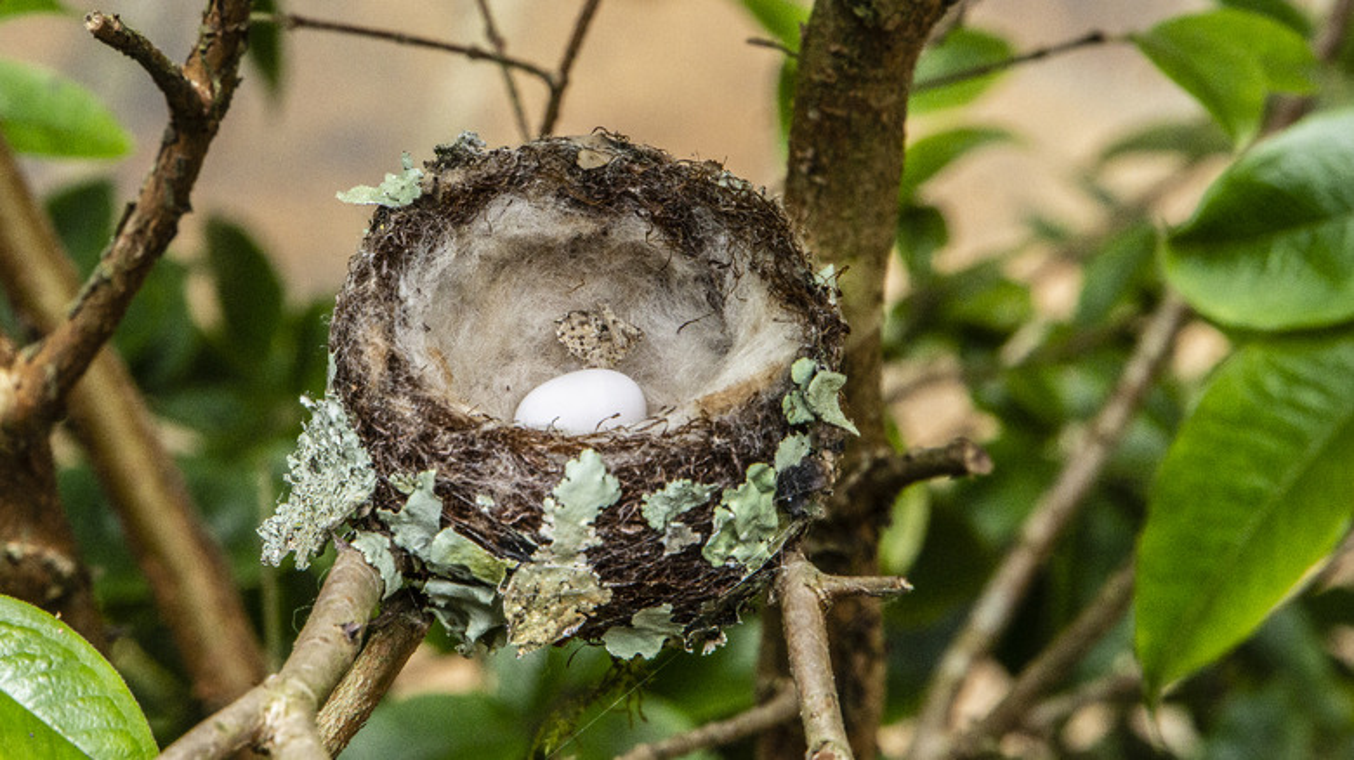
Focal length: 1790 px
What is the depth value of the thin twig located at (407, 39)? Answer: 18.2 centimetres
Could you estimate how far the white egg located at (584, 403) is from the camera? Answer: 20.9 centimetres
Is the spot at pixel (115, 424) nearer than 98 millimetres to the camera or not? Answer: no
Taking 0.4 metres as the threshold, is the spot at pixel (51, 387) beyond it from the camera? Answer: no
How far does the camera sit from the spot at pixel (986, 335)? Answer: 28.1 centimetres
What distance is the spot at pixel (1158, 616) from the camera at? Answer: 19.0 centimetres
